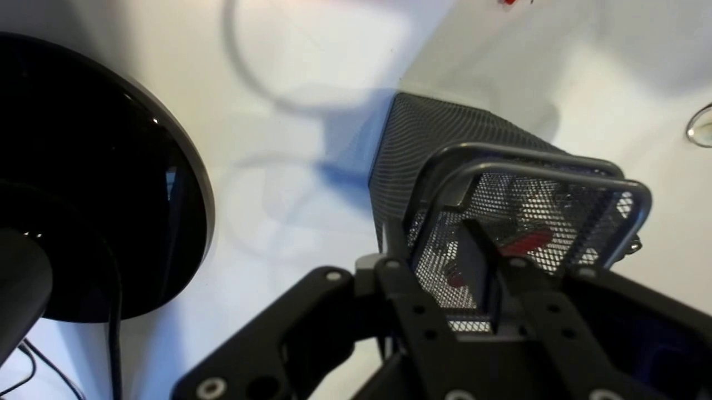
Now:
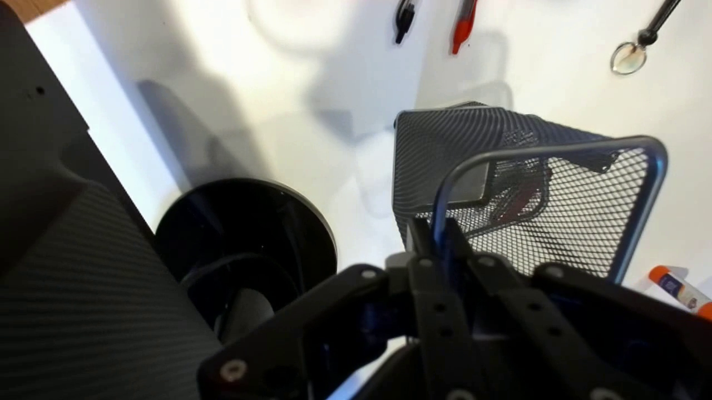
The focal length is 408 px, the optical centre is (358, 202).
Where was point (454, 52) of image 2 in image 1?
[507, 1]
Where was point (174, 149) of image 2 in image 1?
out of view
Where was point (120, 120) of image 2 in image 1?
out of view
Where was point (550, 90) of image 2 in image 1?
[602, 125]
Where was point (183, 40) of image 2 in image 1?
out of view
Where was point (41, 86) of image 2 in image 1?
out of view
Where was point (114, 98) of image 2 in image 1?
out of view
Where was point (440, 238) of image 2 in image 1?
on the gripper
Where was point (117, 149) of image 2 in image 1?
out of view
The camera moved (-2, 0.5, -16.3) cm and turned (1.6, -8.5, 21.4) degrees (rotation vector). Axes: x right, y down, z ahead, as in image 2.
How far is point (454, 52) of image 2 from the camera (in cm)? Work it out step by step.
Match in image 1: (507, 1)
Lens distortion: small
Corrected for the turn = (507, 1) rotated by (-1.6, 8.5, -21.4) degrees = (488, -48)
Parallax in y = -48 - 52 = -100 px
Pixels from centre = -48 - 202 = -250 px
Depth = (focal length * move down - pixels from centre * move ahead) / parallax = (408 * 0.5 - (-250) * (-16.3)) / (-100) = (204 - 4075) / (-100) = -3871 / (-100) = 38.7 cm
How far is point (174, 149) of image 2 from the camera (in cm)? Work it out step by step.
Match in image 1: out of view, so can't triangulate
Depth ~ 38.9 cm
